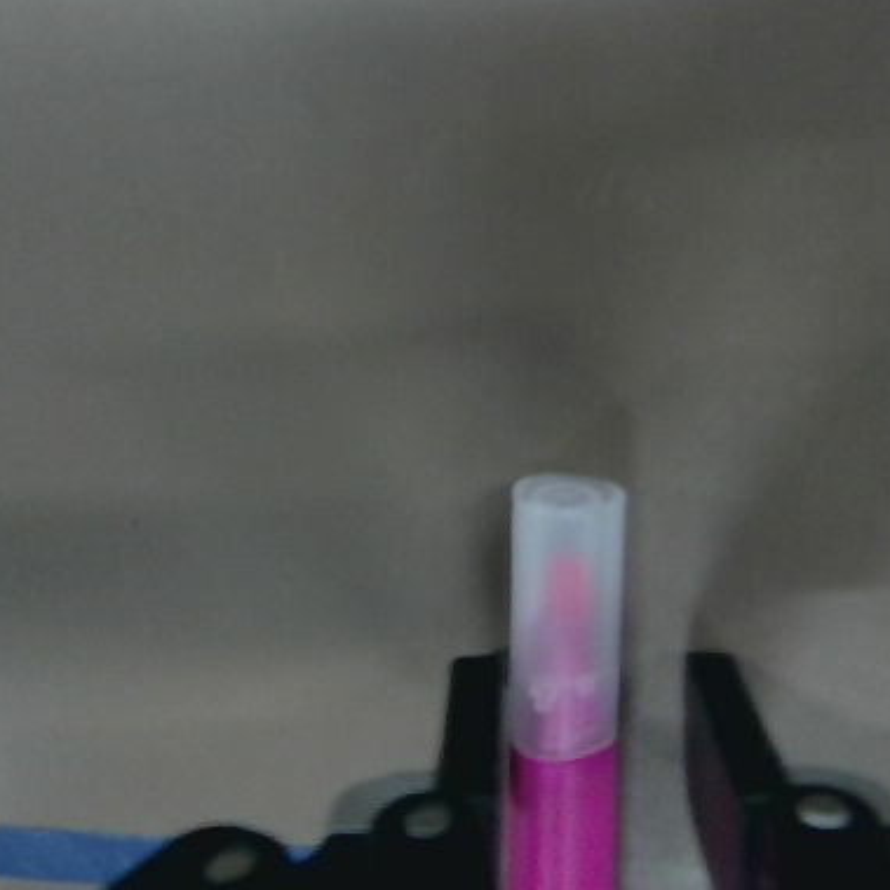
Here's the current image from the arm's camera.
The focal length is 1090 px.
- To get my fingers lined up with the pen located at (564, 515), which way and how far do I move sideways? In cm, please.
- Left by 0.4cm
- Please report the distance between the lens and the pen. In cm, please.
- 15.5cm
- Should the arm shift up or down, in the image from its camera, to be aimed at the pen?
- Up
